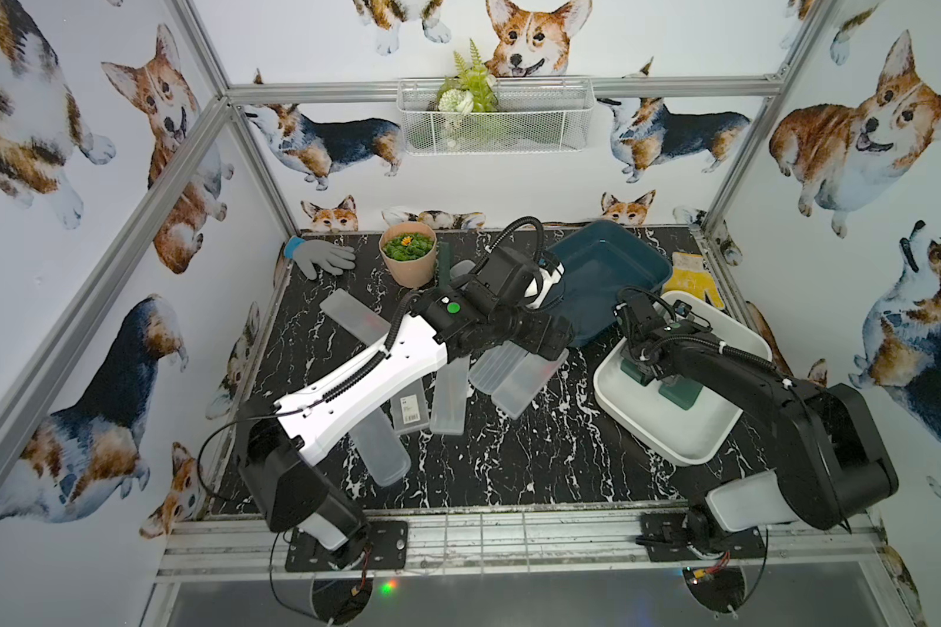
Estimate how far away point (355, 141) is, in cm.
107.0
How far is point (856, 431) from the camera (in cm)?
45.3
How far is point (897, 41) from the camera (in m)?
0.718
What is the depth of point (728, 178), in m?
1.142
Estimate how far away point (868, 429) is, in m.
0.457
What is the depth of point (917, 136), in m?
0.692
